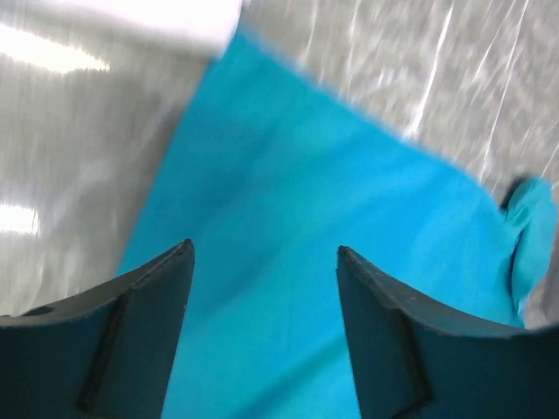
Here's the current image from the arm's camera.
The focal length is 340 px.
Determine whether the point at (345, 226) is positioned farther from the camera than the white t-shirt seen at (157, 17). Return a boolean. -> true
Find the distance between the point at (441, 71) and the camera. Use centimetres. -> 28.3 centimetres
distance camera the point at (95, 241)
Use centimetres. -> 19.6 centimetres
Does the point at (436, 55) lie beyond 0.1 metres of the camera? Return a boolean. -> true
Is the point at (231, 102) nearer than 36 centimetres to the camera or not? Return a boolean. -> true
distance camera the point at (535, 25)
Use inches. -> 12.7 inches
